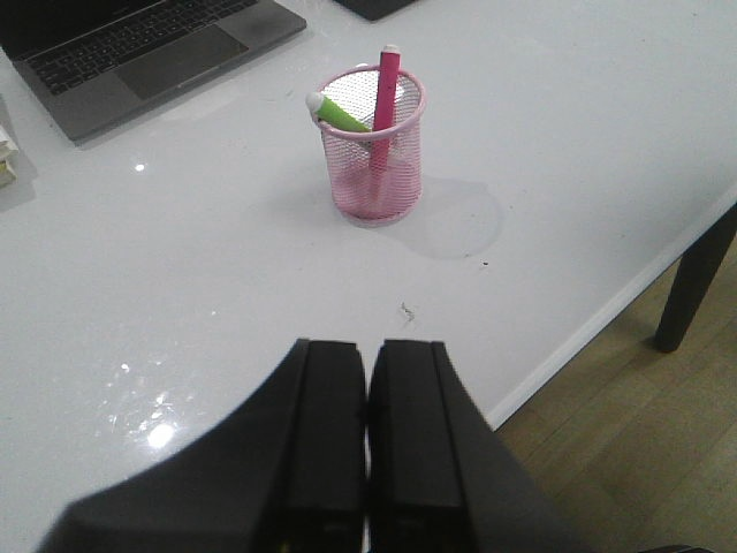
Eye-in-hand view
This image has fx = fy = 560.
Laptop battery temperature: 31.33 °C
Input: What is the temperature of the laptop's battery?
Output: The laptop's battery is at 31.33 °C.
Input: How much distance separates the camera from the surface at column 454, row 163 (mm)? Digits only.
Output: 520
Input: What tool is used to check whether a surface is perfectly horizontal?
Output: A spirit level
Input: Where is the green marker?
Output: It is in the pink mesh cup, next to a dark pink marker.
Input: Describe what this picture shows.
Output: A black gripper reaches over a shiny white table that holds a pink mesh cup with two markers in it and part of a laptop.
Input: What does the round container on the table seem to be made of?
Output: It seems to be made of mesh, probably metal.
